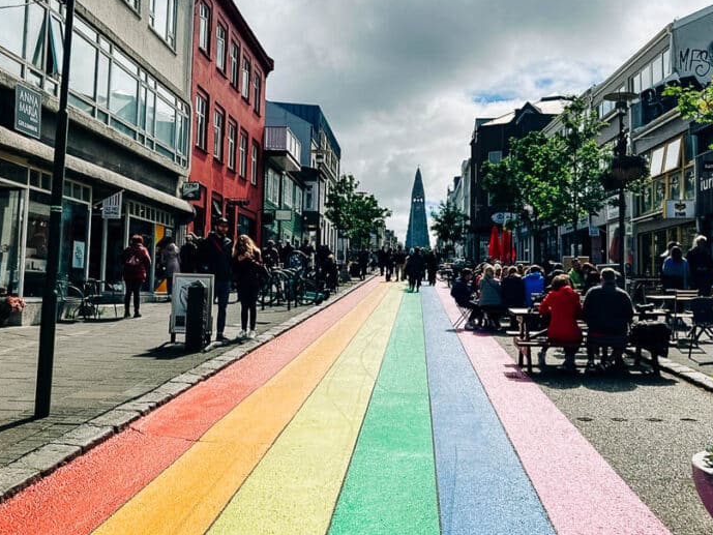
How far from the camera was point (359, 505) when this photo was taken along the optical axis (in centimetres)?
467

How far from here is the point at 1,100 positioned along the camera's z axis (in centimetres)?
1307

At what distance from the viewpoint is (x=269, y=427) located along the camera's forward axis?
22.2 feet

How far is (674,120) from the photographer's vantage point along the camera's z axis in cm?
3205

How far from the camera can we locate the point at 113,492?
4927 millimetres

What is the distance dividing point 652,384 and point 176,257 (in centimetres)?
1411

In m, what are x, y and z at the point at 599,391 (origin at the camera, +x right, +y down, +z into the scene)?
(2.83, 1.44, 8.76)

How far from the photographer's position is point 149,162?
2126cm

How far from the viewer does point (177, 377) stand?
885cm

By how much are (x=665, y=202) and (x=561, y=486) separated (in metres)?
28.3

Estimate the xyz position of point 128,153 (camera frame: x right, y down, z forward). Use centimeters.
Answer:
(-594, -298, 1957)

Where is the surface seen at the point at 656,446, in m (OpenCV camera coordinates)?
(2.44, 1.45, 6.15)

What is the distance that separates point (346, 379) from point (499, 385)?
1872mm

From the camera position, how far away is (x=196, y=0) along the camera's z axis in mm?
25918

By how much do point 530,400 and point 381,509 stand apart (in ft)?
13.0

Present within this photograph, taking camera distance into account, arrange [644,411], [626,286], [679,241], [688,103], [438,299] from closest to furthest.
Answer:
[644,411], [688,103], [626,286], [438,299], [679,241]

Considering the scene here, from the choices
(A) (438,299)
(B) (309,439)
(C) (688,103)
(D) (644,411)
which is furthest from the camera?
(A) (438,299)

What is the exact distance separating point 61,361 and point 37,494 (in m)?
5.38

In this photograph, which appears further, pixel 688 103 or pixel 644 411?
pixel 688 103

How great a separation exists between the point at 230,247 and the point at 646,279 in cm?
1338

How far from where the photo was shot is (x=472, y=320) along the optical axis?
1752 centimetres

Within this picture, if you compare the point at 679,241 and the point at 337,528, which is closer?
the point at 337,528

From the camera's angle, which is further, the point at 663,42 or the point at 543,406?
the point at 663,42
